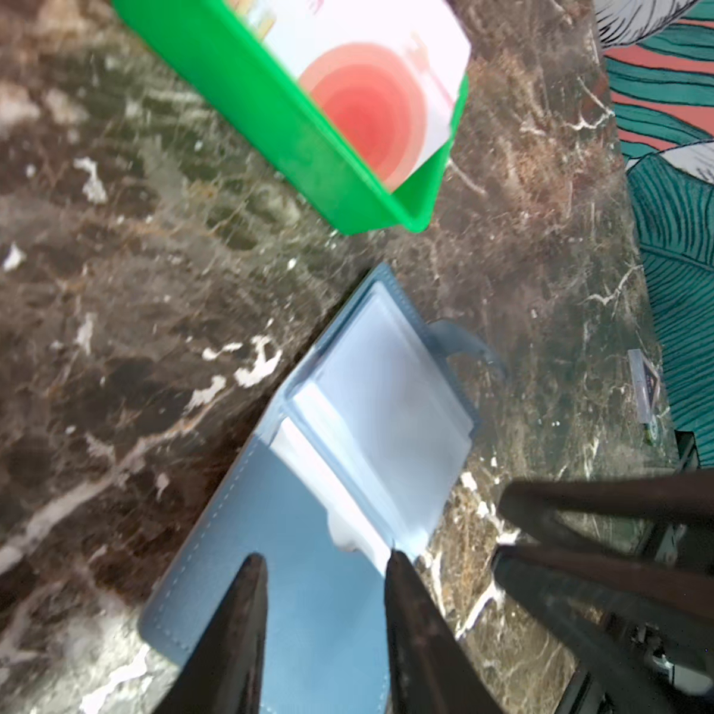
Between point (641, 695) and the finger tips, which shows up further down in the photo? Point (641, 695)
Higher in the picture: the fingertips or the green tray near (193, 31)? The green tray near (193, 31)
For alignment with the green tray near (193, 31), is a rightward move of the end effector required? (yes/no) No
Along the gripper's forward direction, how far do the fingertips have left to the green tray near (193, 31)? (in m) 0.082
